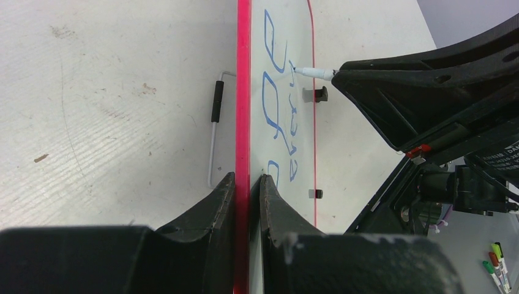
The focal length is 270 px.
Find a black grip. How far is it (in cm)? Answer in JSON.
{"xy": [218, 86], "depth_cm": 33.9}
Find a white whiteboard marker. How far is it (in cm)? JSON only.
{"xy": [325, 75], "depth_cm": 23.0}
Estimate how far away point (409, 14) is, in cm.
54.9
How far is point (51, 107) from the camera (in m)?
0.259
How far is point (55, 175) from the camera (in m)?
0.259
